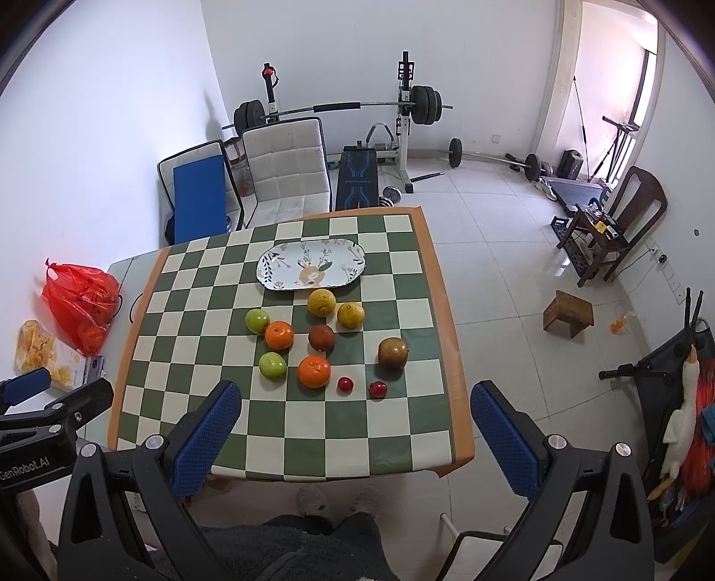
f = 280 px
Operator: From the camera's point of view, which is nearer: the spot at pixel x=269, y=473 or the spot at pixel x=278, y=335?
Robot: spot at pixel x=269, y=473
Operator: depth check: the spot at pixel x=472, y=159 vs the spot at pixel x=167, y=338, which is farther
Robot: spot at pixel x=472, y=159
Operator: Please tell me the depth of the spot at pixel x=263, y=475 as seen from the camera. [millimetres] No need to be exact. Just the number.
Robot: 431
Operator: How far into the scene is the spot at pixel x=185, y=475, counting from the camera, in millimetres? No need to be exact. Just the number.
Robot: 64
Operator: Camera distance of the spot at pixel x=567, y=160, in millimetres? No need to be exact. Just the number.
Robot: 2052
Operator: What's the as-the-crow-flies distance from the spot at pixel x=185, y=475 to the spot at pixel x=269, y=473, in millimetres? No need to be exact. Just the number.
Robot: 469
